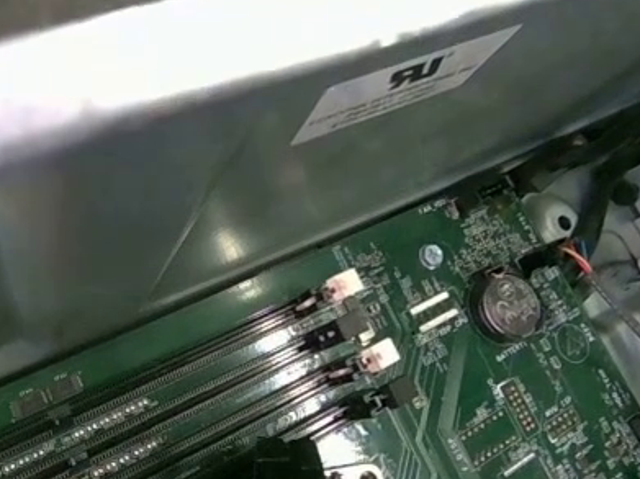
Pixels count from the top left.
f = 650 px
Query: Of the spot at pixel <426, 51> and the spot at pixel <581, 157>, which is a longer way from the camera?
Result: The spot at pixel <581, 157>
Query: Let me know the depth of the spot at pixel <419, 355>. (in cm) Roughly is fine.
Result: 20 cm
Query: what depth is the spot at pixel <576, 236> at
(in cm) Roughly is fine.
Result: 25 cm
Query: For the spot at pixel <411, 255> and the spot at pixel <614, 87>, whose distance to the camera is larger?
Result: The spot at pixel <411, 255>
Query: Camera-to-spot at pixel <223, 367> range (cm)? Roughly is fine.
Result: 17 cm
